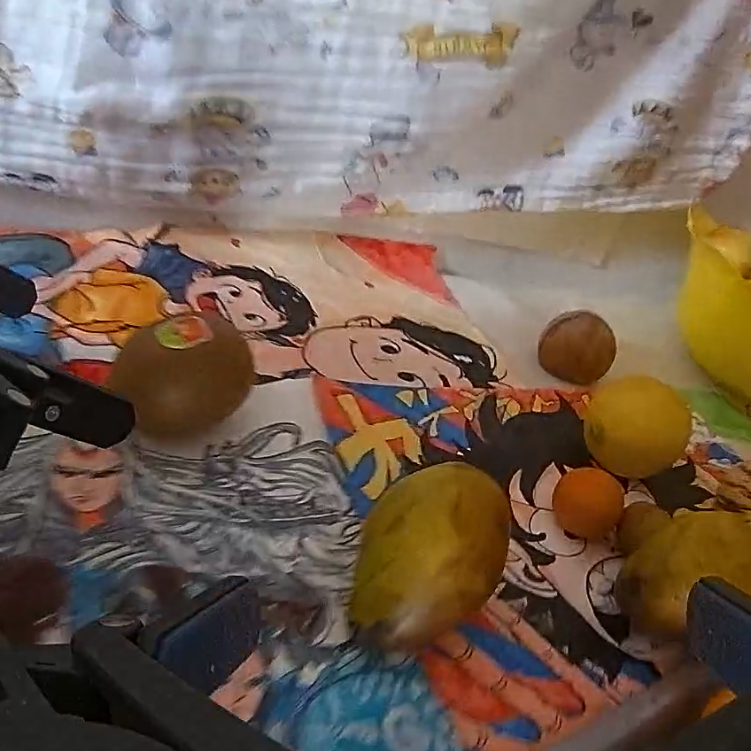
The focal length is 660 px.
The camera is separated from the patterned white cloth near (315, 13) by 293 mm.
The estimated width of the lemon near (635, 421) is 57 mm.
The distance between the lens and the lemon near (635, 421) is 328 mm.
The direct distance between the kiwi near (182, 369) and the patterned white cloth near (315, 13) works out to 203 mm.
The z-distance from the camera to the kiwi near (182, 369) is 239 mm.
